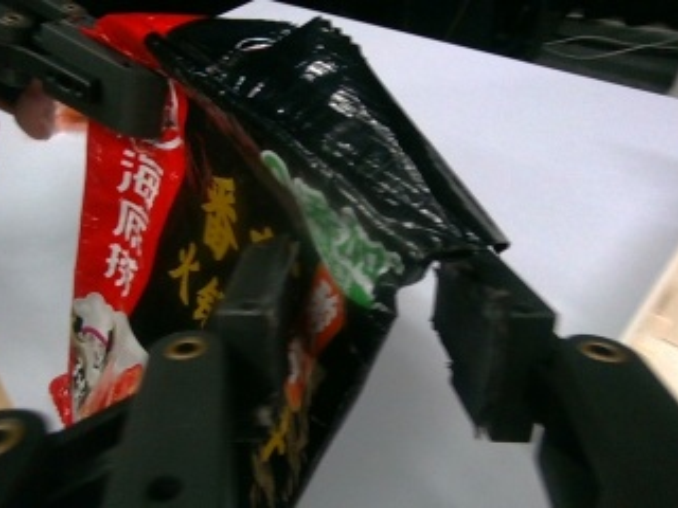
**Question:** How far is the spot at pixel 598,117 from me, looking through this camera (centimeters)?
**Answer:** 38.1 centimeters

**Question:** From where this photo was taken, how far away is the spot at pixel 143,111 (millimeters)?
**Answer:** 145 millimeters

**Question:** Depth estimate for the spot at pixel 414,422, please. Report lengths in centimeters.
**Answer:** 21.7 centimeters

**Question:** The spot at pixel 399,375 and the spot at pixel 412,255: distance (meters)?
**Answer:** 0.164 meters

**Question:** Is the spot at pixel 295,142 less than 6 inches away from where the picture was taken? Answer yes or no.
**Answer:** yes

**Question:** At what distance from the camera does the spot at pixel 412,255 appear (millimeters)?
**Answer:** 83 millimeters

